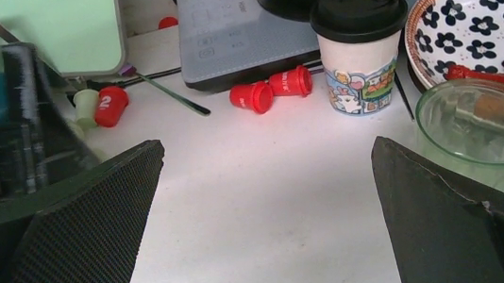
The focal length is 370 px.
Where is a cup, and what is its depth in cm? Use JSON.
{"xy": [357, 18], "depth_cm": 31.1}
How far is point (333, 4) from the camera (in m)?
0.329
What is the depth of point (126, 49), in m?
0.444
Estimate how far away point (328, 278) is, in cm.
28.0
